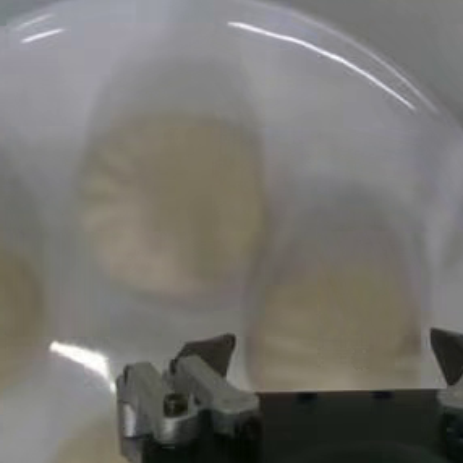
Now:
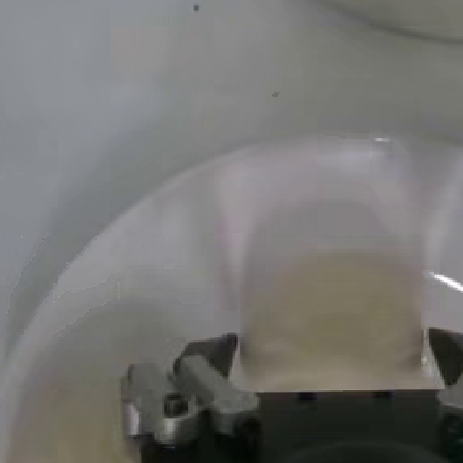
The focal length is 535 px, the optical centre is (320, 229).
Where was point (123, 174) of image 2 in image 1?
out of view
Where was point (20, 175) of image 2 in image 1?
out of view
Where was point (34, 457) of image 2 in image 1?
out of view
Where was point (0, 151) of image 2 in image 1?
out of view
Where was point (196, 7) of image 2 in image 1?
out of view
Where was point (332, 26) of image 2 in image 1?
out of view
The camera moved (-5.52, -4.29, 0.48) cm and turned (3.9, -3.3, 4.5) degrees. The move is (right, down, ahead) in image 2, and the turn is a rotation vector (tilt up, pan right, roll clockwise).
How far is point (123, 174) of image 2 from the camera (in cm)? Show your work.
Match in image 1: out of view, so can't triangulate
Depth by eye ≈ 25.9 cm
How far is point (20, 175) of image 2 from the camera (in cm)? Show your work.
Match in image 1: out of view, so can't triangulate
Depth by eye ≈ 25.6 cm
